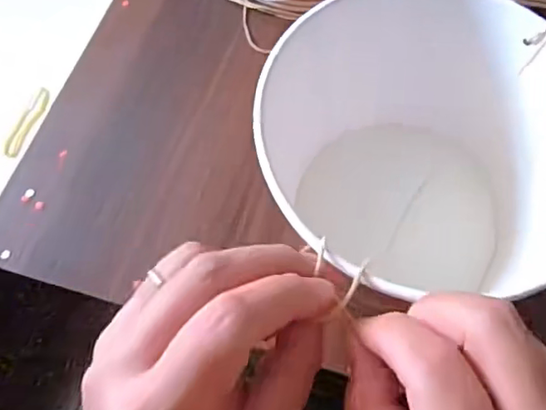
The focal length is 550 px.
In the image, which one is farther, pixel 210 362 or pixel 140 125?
pixel 140 125

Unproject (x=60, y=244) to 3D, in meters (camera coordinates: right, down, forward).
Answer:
(-0.136, 0.021, 0.387)

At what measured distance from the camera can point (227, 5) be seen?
1.400 feet

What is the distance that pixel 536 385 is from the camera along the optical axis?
0.17 m

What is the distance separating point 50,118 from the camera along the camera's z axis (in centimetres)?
41.2

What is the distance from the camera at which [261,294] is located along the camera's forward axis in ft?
0.61

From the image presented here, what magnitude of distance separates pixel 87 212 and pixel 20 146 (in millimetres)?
70

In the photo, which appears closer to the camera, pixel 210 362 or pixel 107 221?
pixel 210 362

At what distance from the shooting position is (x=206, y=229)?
15.39 inches

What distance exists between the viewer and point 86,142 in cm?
40.7

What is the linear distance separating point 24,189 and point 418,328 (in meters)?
0.30

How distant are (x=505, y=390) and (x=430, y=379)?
0.02 metres

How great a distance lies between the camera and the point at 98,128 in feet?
1.35

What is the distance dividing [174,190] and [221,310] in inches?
8.93

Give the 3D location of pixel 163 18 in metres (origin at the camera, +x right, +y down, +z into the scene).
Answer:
(-0.088, -0.150, 0.435)

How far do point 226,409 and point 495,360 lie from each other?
0.08 metres

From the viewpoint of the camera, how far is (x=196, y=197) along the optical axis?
397mm

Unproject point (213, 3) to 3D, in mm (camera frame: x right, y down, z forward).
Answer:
(-48, -162, 431)

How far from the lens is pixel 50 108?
1.359 ft
